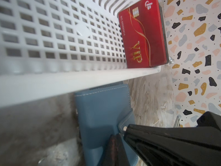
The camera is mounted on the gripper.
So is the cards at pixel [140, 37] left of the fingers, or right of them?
Right
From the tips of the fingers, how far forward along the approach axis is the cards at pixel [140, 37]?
Roughly 9.2cm
